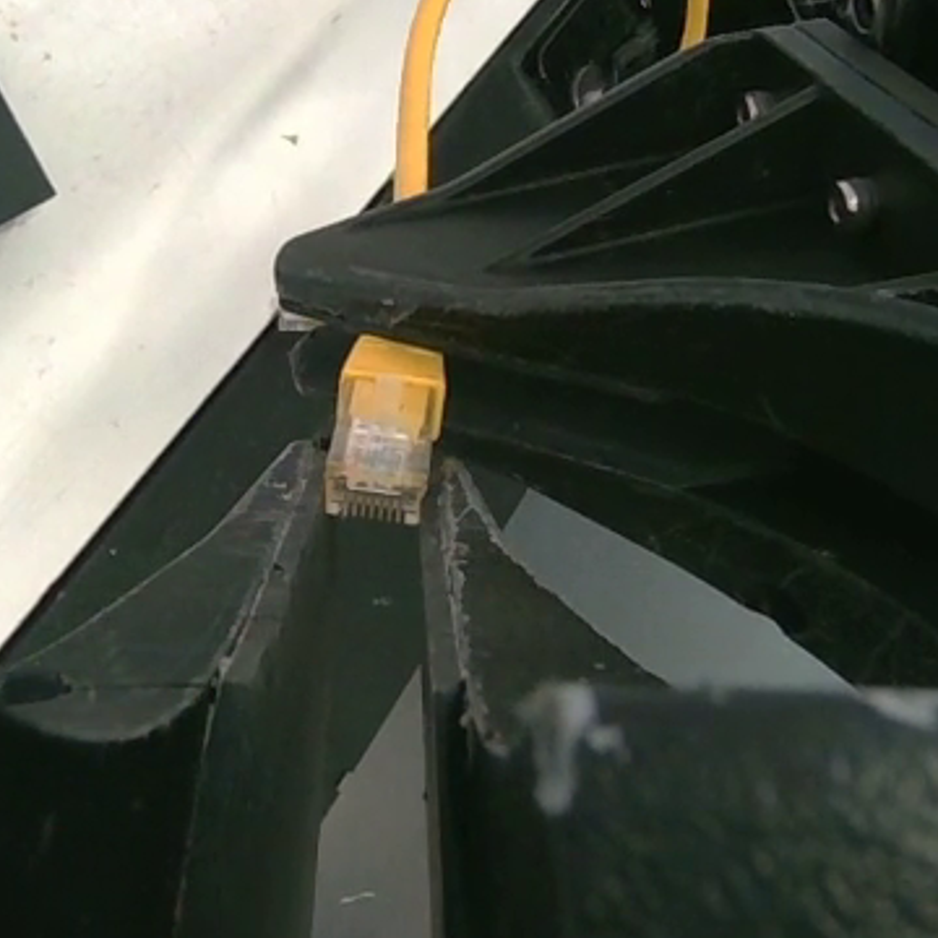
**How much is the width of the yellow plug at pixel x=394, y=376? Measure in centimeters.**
1.2 cm.

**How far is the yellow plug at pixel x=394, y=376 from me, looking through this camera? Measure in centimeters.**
14.2 cm.

